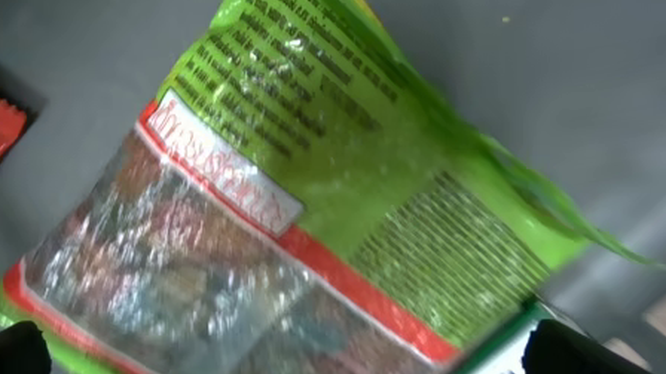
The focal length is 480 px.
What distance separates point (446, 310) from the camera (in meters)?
0.15

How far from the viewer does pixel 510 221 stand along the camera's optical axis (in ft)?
0.48

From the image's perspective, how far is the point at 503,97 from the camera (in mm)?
160

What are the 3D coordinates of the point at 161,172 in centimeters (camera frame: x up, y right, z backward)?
(0.4, -4.9, -13.2)

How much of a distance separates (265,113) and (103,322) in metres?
0.09

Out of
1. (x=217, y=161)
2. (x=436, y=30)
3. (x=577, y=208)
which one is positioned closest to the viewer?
(x=217, y=161)

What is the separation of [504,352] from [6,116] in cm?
17.2

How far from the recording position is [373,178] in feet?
0.45

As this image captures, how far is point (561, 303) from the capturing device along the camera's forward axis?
186 mm

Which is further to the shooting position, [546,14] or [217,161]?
[546,14]

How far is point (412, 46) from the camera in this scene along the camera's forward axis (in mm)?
152

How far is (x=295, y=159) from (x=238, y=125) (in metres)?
0.02

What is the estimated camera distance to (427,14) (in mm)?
149

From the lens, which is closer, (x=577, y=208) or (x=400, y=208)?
(x=400, y=208)

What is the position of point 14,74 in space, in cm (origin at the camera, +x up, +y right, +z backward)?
(3.4, -9.8, -13.8)

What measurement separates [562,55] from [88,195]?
15.5 centimetres

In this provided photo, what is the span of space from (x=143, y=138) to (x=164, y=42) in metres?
0.03

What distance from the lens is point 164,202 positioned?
0.443 feet

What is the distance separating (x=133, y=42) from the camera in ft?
0.46

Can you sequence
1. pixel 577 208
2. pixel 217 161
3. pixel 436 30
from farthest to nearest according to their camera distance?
pixel 577 208 > pixel 436 30 > pixel 217 161

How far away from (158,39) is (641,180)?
167 millimetres

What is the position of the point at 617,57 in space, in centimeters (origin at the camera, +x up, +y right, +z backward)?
(4.2, 9.0, -16.0)
